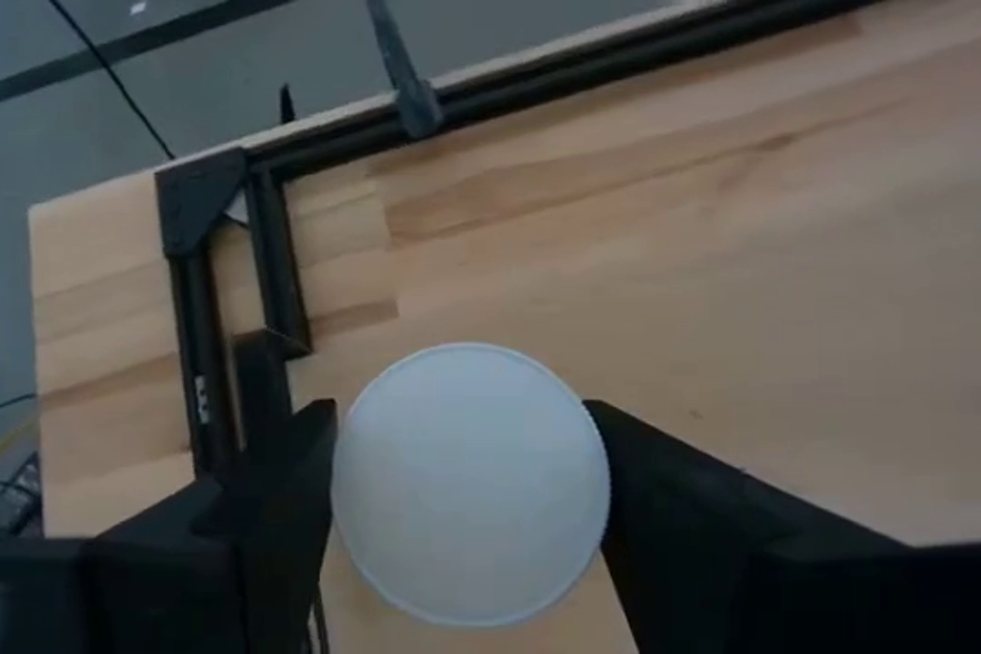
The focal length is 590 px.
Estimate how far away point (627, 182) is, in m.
0.338
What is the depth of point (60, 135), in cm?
152.7
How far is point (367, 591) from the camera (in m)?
0.312
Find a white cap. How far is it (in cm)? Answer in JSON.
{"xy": [469, 491], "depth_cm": 9.2}
